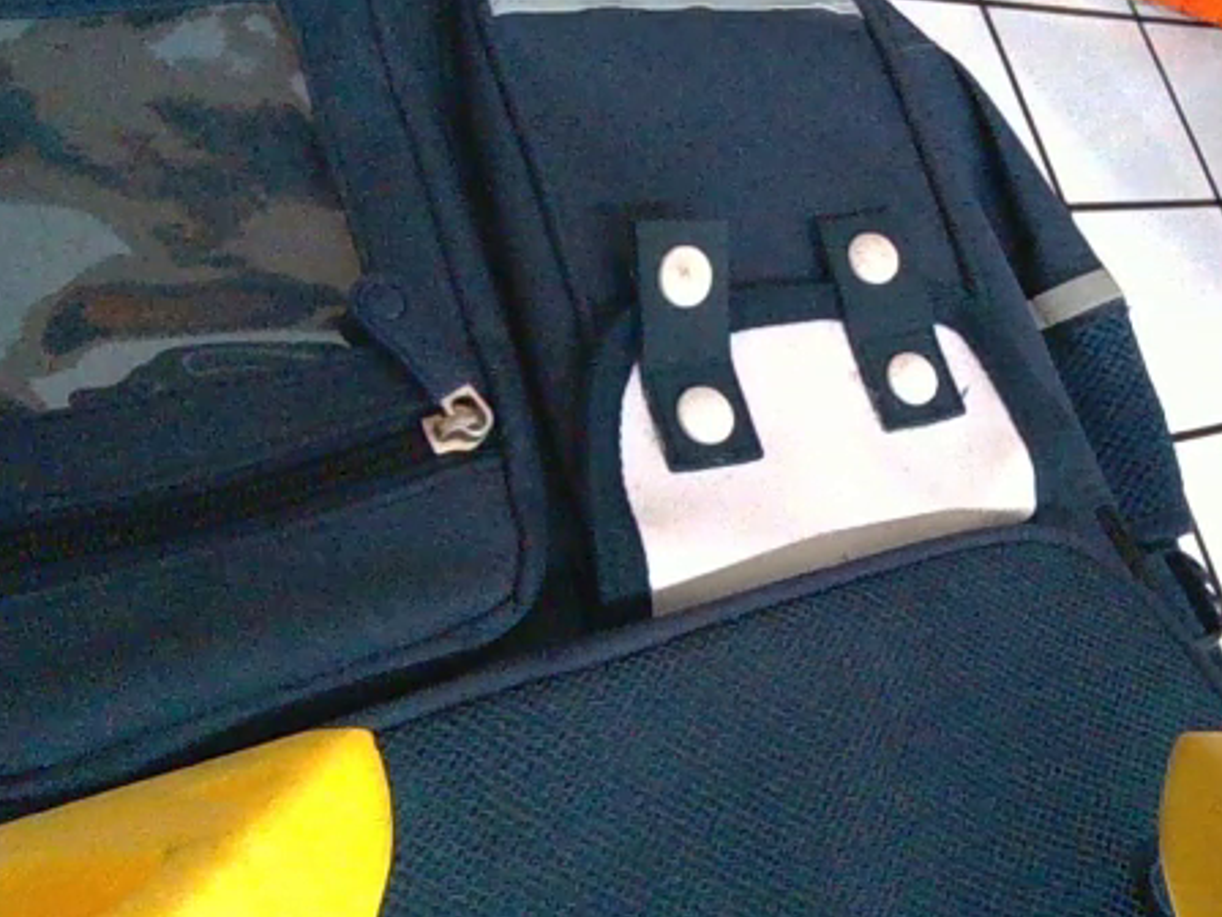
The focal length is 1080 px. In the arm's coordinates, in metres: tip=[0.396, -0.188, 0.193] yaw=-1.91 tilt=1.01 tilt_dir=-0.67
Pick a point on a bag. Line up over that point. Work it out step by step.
Bag: pixel (707, 140)
Going straight down, the gripper lands at: (481, 853)
Offset right in the image ≈ 0.039 m
Offset up in the image ≈ 0.166 m
Image right, in the arm's axes = (cos(yaw), sin(yaw)) = (cos(-1.91), sin(-1.91)) = (-0.333, -0.943)
Image up, in the arm's axes = (-sin(yaw), cos(yaw)) = (0.943, -0.333)
Move = offset right × image right + offset up × image up = 0.039 × (-0.333, -0.943) + 0.166 × (0.943, -0.333) = (0.144, -0.092) m
New position = tip + move = (0.396, -0.188) + (0.144, -0.092) = (0.540, -0.280) m
Length of the move = √(0.144² + (-0.092)²) = 0.171 m
Already lined up (within 0.02 m)? 0.171 ≥ 0.02, so no
